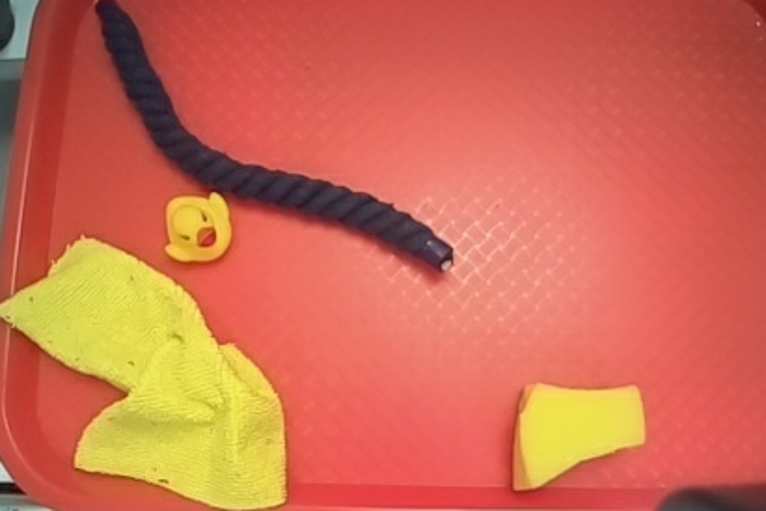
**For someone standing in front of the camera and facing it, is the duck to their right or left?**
right

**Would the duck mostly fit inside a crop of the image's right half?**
no

